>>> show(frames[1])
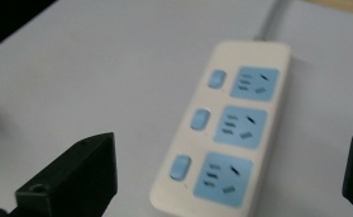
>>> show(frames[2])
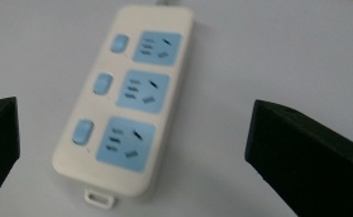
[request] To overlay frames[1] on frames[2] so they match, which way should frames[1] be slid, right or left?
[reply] left
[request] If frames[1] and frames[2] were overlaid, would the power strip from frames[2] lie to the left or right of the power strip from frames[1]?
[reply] left
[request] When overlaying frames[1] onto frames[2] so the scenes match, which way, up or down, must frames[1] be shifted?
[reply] up
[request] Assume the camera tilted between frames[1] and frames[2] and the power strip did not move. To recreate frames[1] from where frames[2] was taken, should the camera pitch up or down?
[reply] up
